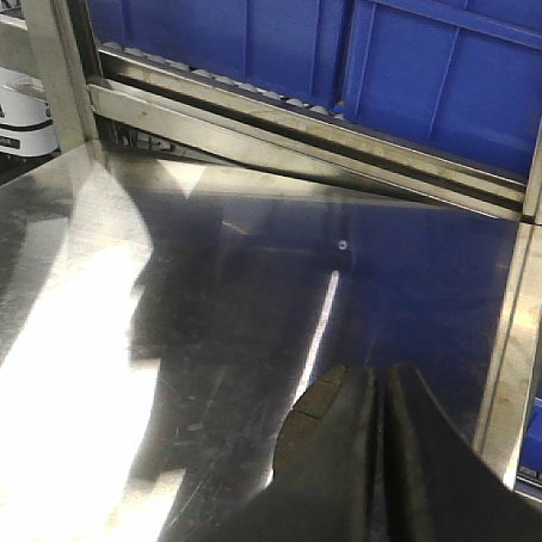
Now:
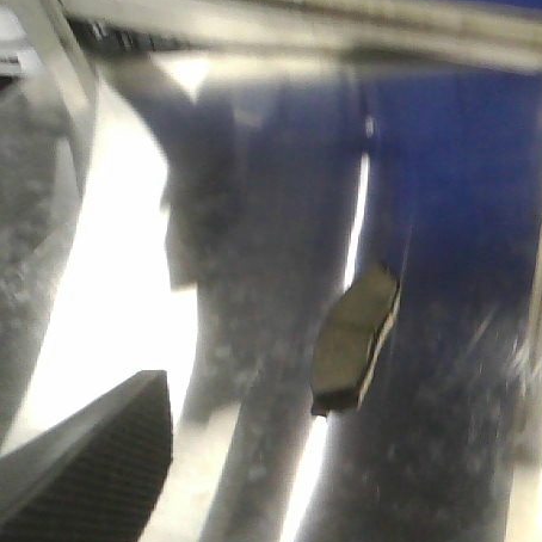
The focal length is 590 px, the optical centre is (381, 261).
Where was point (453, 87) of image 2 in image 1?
[424, 224]
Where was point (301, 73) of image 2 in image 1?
[292, 193]
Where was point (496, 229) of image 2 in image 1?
[449, 349]
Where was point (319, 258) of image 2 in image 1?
[289, 354]
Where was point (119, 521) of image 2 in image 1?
on the gripper
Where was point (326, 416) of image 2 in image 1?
hidden
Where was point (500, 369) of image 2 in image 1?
hidden
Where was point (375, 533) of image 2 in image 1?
out of view
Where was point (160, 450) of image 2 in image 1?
on the gripper
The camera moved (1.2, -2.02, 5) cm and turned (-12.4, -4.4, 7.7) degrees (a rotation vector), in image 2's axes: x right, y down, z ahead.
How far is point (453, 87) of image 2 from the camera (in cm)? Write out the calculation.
In image 1: (424, 224)
Lens distortion: small
With the camera's turn undone = (424, 224) rotated by (12.4, 4.4, -7.7) degrees = (458, 82)
Parallax in x = 458 - 453 = 5 px, too small to triangulate
Depth ≈ 56.8 cm
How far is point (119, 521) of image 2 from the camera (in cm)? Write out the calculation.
In image 1: it moves with the camera, so can't triangulate
Depth ≈ 9.8 cm
